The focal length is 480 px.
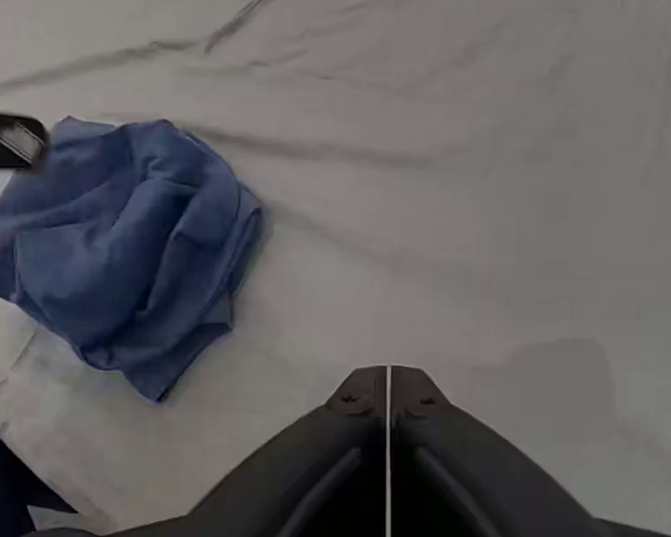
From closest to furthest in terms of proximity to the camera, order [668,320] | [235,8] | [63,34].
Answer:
[668,320] < [235,8] < [63,34]

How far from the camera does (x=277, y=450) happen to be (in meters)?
0.084

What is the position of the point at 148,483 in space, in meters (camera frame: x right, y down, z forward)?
(-0.116, 0.136, 0.268)

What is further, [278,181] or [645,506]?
[278,181]

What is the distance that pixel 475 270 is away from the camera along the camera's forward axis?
27.2cm

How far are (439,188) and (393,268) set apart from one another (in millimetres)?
62

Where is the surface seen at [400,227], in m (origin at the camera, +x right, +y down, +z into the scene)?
(0.040, -0.025, 0.295)

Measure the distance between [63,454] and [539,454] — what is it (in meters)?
0.300

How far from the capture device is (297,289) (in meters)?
0.298

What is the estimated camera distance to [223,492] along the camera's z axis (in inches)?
2.82

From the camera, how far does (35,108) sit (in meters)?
0.471

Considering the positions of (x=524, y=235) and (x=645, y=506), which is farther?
(x=524, y=235)

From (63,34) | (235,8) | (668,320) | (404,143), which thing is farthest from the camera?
(63,34)

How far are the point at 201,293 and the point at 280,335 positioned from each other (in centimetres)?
5.7

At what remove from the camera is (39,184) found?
0.313 metres

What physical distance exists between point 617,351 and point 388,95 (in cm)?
24.2

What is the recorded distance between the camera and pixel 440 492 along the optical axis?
0.076 m

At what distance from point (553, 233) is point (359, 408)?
216 millimetres

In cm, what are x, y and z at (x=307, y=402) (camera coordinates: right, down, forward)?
(-1.7, 7.7, 26.8)

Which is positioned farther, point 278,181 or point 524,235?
point 278,181

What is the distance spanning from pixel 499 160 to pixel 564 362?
13.8cm

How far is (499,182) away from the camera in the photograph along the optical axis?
0.952 ft

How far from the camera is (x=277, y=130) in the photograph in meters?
0.357
